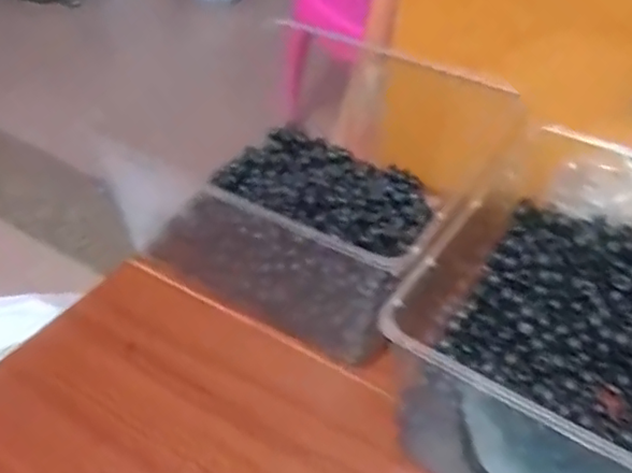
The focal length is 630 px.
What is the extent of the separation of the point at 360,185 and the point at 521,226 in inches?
6.76

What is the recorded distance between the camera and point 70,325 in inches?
20.47

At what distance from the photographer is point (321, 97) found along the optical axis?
175.3cm

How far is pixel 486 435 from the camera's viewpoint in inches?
17.30

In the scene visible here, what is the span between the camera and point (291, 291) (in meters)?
0.522

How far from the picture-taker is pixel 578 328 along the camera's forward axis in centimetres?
51.8

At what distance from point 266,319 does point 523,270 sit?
22.3 cm

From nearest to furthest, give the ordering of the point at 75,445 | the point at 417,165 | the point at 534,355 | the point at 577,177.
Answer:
the point at 75,445, the point at 534,355, the point at 577,177, the point at 417,165

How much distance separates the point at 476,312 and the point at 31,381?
357 mm

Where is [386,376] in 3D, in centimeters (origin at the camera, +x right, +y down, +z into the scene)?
(5.7, 11.5, 51.1)

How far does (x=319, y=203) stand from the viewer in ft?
1.930

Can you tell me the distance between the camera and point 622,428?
1.559 ft

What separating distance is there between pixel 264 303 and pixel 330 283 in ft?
0.191

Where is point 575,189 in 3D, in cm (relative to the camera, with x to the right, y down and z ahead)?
(25.7, -4.6, 61.8)

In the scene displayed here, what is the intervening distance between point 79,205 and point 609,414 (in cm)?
128.9

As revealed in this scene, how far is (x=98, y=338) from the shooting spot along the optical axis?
515mm

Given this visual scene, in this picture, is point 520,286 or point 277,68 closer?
point 520,286

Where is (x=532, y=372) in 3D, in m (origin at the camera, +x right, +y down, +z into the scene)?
(0.173, 0.109, 0.500)

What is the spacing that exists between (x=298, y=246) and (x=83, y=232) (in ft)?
3.617

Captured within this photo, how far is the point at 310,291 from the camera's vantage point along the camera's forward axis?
52.2cm

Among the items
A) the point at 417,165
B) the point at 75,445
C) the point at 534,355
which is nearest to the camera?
the point at 75,445

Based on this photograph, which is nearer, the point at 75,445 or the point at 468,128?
the point at 75,445
